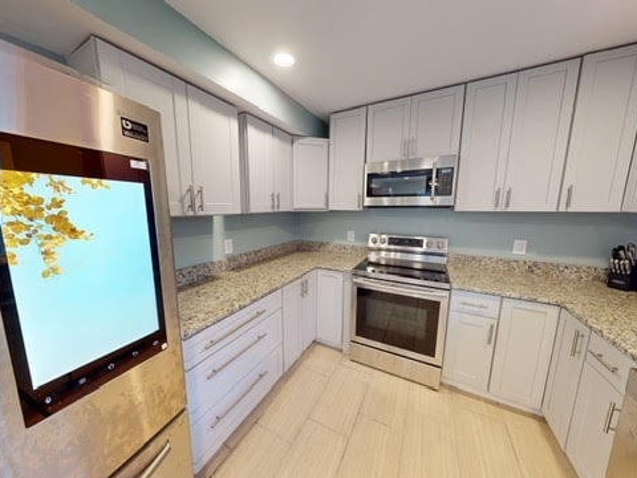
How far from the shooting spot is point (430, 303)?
76.4 inches

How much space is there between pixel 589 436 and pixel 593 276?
120 cm

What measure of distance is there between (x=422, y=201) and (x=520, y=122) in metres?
0.84

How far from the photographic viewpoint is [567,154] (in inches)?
69.0

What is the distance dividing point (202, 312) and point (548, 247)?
2.65 m

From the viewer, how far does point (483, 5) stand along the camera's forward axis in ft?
4.03

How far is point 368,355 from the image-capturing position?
2234 mm

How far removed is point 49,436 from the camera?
2.01ft

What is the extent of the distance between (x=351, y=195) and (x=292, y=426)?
6.50ft

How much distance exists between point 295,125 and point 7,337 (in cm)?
220

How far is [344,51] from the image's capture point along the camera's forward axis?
156 centimetres

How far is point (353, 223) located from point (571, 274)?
1.85 metres

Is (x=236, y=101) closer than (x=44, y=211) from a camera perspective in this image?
No

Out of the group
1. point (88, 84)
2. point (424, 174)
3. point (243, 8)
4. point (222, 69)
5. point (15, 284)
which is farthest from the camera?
point (424, 174)

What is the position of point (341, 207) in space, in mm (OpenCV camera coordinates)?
(235, -324, 2588)

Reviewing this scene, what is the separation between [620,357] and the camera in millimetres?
1142

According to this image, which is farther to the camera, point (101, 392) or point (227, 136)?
point (227, 136)

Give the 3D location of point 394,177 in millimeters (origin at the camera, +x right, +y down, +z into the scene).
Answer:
(687, -560, 2266)

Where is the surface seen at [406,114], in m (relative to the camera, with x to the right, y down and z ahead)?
(0.77, -1.09, 2.19)

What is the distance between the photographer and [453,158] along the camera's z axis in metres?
2.05

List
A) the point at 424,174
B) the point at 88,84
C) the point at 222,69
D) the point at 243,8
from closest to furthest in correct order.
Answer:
the point at 88,84 < the point at 243,8 < the point at 222,69 < the point at 424,174

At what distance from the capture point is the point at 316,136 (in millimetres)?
2671

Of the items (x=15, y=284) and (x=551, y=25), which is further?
(x=551, y=25)
